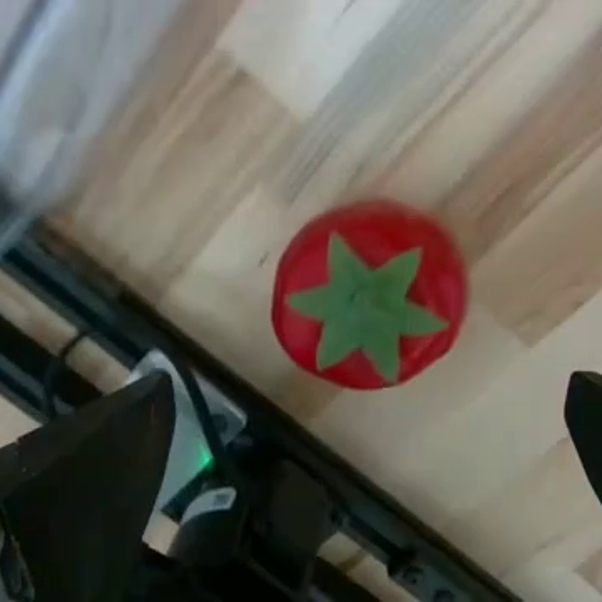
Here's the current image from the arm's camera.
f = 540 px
Query: Still short of the glossy red tomato at pixel (370, 296) after the jaws advance 0.1 meters straight ahead?
Result: no
Query: How far above or below the gripper's pointing line is the glossy red tomato at pixel (370, 296) in the wrist camera image?
Result: Around 0.002 meters up, I think.
